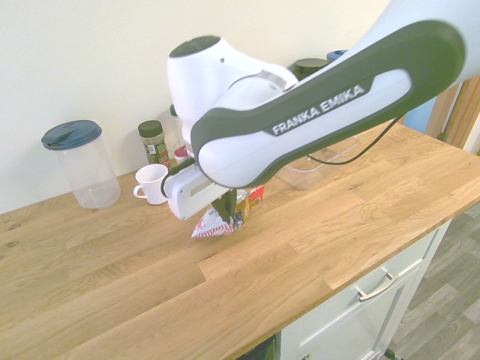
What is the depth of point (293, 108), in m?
0.250
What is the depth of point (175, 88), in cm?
37.5
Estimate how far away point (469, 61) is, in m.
0.211
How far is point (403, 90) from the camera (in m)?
0.221
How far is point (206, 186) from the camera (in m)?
0.484
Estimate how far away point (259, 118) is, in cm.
26.8
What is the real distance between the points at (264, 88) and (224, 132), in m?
0.082
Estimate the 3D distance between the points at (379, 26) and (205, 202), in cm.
35.4
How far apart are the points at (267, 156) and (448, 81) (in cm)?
15.1
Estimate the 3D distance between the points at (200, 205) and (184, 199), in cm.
4.0
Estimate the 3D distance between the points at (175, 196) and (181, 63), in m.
0.191
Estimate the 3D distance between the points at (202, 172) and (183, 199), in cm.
5.1
